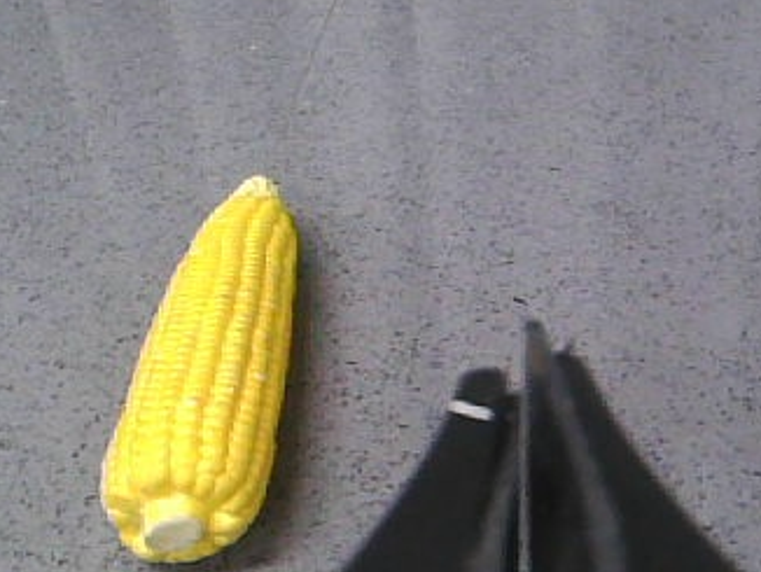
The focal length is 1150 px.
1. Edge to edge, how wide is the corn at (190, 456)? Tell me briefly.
1.9 inches or so.
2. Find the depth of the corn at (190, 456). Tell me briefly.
Roughly 13.4 inches.
